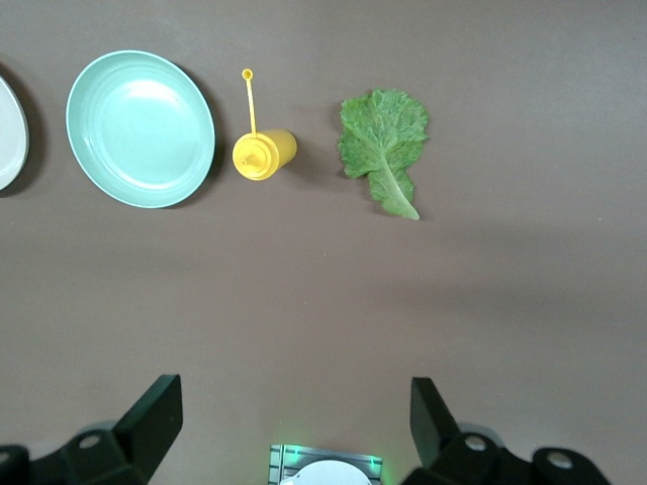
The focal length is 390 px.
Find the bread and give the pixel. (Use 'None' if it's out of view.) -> None
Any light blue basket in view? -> no
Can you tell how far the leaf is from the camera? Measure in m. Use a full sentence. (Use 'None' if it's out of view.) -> The leaf is at a depth of 0.495 m.
